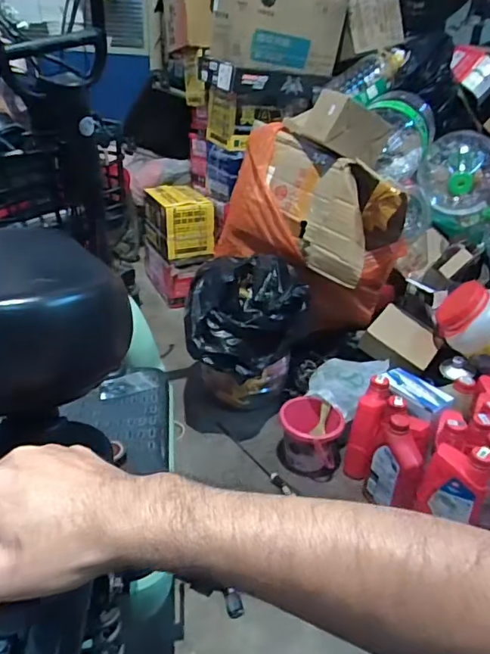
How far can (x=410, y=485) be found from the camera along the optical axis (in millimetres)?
1058

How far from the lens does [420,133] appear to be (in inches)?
66.23

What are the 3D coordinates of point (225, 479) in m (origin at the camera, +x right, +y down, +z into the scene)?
(-0.046, 0.361, 1.183)

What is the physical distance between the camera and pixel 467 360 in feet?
4.33

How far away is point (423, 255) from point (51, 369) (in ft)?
4.82

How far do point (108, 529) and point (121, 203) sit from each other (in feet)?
3.27

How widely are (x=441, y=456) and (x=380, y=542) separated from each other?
84.8cm

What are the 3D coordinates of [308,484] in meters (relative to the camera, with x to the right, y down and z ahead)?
(0.151, 0.378, 1.197)

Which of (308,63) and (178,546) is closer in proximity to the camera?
(178,546)

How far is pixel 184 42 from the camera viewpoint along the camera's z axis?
2067 millimetres

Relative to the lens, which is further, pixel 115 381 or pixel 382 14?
pixel 382 14

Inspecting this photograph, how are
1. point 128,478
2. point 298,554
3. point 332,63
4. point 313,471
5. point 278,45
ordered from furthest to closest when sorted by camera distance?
point 332,63, point 278,45, point 313,471, point 128,478, point 298,554

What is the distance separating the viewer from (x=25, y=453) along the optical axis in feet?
1.00

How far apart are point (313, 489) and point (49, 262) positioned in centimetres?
92.8

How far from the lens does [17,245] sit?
0.48m

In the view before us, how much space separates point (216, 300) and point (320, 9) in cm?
125.2

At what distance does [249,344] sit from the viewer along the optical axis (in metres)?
1.27

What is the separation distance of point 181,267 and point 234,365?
3.186ft

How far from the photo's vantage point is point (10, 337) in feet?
1.22

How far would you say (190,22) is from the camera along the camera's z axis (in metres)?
2.01

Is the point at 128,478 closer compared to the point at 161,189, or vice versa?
the point at 128,478

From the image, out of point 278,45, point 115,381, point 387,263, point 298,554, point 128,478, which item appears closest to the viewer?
point 298,554

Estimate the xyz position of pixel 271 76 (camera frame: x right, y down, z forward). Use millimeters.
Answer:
(95, -911, 1814)
